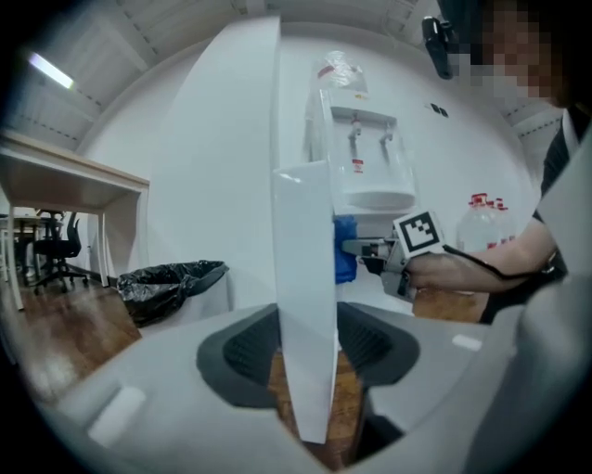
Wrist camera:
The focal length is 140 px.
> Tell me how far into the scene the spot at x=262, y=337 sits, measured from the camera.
2.8 inches.
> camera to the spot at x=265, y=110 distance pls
15.4 inches, roughly.
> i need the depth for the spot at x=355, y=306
I'd estimate 3.2 inches.
